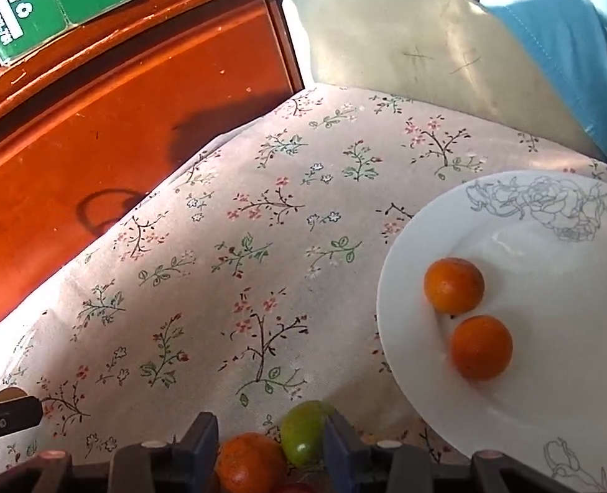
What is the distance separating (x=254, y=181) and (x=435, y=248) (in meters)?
0.17

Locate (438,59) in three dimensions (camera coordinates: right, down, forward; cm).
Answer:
(11.3, -15.8, 35.3)

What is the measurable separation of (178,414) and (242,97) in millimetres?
317

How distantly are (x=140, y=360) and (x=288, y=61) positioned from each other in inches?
13.61

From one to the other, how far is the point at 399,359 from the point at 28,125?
31.4 cm

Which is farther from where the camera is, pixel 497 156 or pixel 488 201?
pixel 497 156

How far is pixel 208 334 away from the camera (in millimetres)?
271

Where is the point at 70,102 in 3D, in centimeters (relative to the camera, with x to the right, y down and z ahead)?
(-18.2, -12.2, 32.7)

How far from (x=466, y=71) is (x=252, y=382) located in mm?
286

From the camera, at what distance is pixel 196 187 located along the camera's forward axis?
15.11 inches

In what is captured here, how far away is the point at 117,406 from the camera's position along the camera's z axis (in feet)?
0.80

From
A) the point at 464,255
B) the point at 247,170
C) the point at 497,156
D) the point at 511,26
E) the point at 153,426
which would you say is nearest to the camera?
the point at 153,426

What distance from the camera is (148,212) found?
0.38 metres

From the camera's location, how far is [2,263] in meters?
0.33

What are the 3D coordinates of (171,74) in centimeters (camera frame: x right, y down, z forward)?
(-11.2, -15.5, 37.9)

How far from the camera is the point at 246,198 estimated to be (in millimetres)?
360

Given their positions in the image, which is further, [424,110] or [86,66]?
[424,110]

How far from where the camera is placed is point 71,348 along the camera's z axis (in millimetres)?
288

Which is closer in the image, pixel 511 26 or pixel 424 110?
pixel 511 26

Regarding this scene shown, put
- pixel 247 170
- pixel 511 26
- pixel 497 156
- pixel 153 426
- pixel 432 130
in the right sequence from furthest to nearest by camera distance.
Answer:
pixel 247 170 → pixel 432 130 → pixel 497 156 → pixel 511 26 → pixel 153 426

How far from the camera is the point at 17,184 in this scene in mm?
319

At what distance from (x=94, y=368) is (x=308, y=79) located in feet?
1.22

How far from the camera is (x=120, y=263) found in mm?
345
